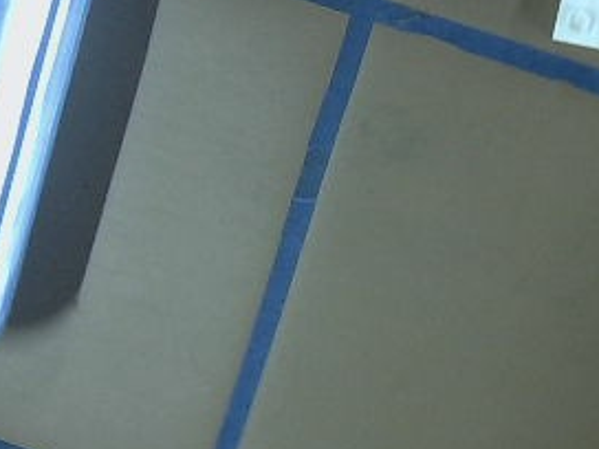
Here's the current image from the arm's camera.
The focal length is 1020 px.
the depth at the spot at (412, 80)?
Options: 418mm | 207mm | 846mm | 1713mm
418mm

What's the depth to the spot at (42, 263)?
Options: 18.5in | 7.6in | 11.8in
18.5in

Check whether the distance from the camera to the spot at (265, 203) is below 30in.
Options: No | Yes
Yes

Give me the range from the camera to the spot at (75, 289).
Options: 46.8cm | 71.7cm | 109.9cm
46.8cm

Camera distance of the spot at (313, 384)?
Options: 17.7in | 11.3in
17.7in

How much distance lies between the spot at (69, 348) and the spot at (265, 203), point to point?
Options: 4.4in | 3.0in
4.4in

